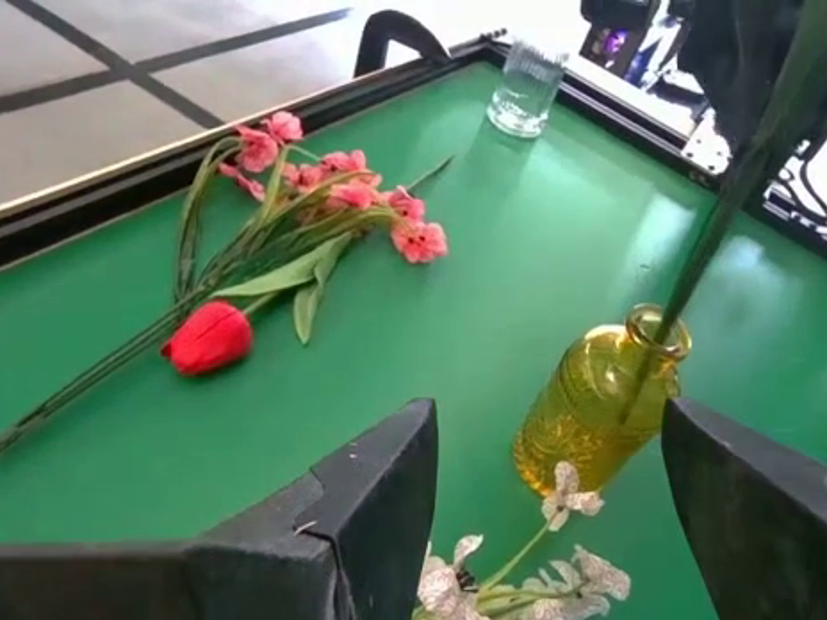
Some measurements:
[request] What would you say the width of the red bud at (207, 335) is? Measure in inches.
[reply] It measures about 1.8 inches.
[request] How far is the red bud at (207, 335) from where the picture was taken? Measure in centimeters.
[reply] Somewhere near 31.6 centimeters.
